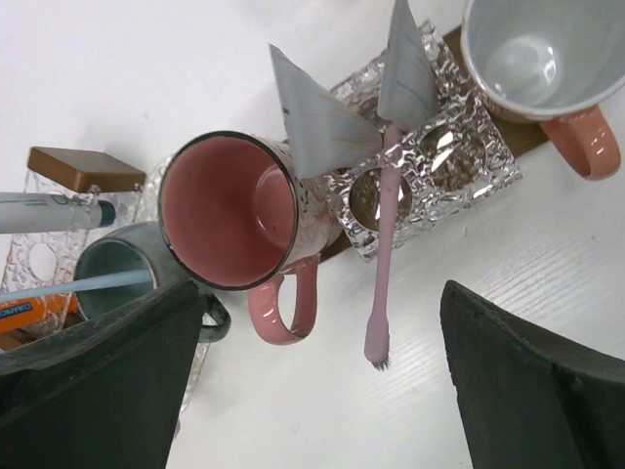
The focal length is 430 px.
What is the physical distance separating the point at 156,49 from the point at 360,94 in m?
0.254

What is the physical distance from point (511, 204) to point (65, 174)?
1.164 ft

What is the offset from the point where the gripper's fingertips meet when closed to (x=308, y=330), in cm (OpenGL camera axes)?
(-0.5, -4.3, -11.8)

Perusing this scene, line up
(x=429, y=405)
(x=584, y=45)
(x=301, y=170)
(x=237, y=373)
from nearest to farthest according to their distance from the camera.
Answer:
1. (x=301, y=170)
2. (x=584, y=45)
3. (x=429, y=405)
4. (x=237, y=373)

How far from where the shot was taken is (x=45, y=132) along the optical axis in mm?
454

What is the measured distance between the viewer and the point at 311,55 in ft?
1.161

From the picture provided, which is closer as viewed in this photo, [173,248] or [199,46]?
[173,248]

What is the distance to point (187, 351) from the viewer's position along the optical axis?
136 mm

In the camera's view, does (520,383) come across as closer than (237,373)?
Yes

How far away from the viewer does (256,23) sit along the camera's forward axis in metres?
0.366

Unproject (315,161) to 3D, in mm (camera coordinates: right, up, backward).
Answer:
(2, 30, -177)

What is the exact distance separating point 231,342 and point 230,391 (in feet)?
0.167

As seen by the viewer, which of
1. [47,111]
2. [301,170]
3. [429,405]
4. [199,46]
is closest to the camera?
[301,170]

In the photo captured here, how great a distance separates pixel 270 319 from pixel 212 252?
0.061 m

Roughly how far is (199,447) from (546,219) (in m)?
0.395

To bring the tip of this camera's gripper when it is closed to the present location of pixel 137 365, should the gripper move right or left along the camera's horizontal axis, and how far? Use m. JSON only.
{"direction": "left", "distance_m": 0.045}

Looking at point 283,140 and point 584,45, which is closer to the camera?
point 584,45

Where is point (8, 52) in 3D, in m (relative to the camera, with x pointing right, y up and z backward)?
(-0.318, 0.191, -0.456)

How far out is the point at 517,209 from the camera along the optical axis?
0.316 meters

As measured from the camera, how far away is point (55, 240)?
378 mm

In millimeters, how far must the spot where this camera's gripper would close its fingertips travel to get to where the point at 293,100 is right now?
72

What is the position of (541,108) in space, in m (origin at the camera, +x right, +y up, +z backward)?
(0.106, 0.058, -0.191)

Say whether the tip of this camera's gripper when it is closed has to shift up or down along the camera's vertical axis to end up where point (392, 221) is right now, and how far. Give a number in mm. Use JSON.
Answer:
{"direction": "up", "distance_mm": 26}

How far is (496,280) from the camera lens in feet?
1.072

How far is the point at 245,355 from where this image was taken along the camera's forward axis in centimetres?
40.8

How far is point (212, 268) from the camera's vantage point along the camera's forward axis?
0.253 metres

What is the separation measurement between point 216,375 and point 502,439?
371 mm
